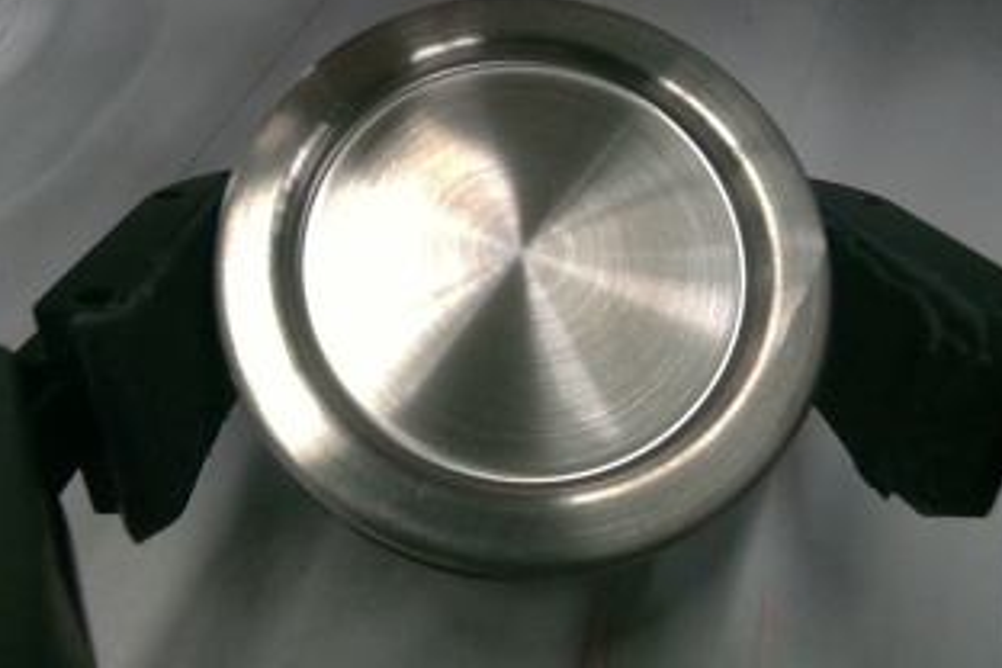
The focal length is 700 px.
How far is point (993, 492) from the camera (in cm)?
7.3
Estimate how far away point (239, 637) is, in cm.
9.5
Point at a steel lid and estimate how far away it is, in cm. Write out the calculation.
Location: (525, 242)
Opposite edges: (219, 285), (823, 285)
Size in pixels = 823 - 219 = 604 px
Real size ≈ 6.8 cm
Depth = focal length * real size / size in pixels = 700 * 6.8 / 604 = 7.9 cm
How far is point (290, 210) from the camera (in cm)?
8.1
